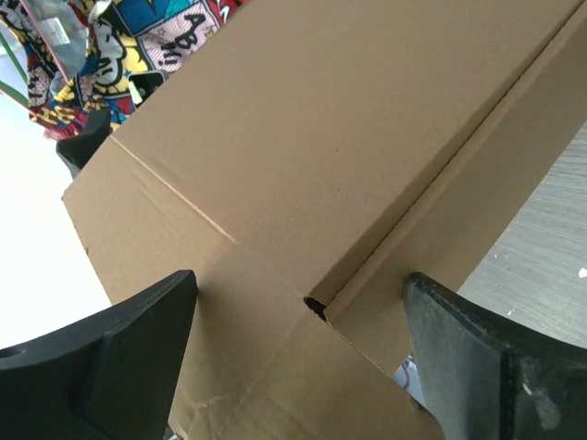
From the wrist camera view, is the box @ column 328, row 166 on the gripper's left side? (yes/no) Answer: no
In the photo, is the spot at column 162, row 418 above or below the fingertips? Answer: below
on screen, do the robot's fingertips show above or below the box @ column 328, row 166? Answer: below
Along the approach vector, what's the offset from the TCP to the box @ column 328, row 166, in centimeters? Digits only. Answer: 2.7
